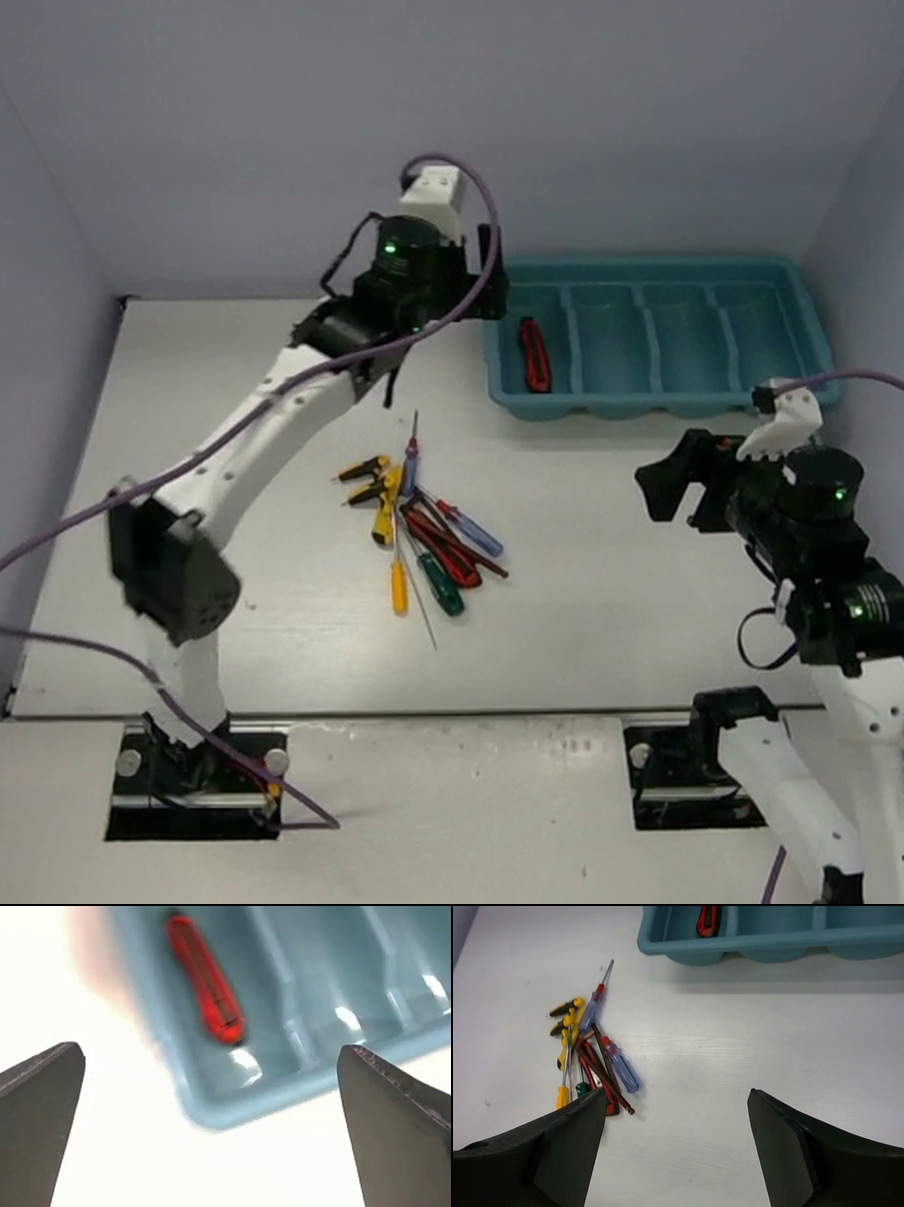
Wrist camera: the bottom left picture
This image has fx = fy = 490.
Estimate the left/right move needed to align the gripper with the tray seen at <246, 1109>.
right by 0.019 m
Along the gripper's pointing direction, would the tray seen at <246, 1109> lie beyond a 0.15 m advance?
A) No B) Yes
A
